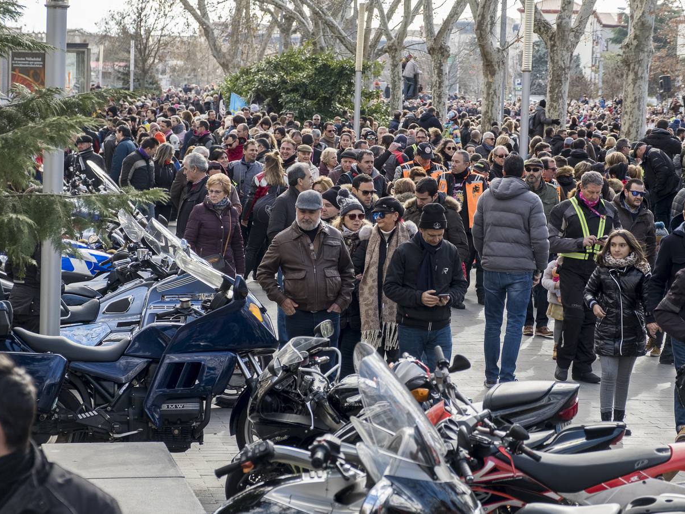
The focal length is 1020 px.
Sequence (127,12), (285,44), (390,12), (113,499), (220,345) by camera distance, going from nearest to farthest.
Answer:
(113,499) < (220,345) < (390,12) < (285,44) < (127,12)

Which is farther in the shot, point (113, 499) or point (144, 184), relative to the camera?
point (144, 184)

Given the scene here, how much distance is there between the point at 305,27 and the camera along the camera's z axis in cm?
4091

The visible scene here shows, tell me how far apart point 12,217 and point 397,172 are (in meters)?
9.25

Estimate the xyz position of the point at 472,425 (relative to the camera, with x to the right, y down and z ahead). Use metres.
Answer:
(0.50, 0.64, 3.89)

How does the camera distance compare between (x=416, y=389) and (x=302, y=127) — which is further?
(x=302, y=127)

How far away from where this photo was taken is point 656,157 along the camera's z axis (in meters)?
15.2

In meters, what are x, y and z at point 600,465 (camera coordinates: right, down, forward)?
(1.11, 0.90, 4.37)

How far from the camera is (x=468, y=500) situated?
343 centimetres

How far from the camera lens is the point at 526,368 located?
9624 millimetres

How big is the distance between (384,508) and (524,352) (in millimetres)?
7247

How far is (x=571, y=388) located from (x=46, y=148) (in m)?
2.92

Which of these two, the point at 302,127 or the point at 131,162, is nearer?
the point at 131,162

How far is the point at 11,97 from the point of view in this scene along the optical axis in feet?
17.2

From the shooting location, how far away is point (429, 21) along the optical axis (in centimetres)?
3336

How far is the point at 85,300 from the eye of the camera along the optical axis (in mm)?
8214

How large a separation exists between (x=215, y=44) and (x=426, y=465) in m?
45.4

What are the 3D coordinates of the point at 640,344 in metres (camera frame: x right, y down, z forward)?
(2.18, 0.64, 7.43)

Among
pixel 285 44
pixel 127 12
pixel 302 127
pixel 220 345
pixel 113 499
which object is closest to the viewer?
pixel 113 499

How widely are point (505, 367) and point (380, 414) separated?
5110mm

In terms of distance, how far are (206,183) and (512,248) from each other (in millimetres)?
3532

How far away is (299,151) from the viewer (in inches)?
531

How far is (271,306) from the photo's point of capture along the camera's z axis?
1219 centimetres
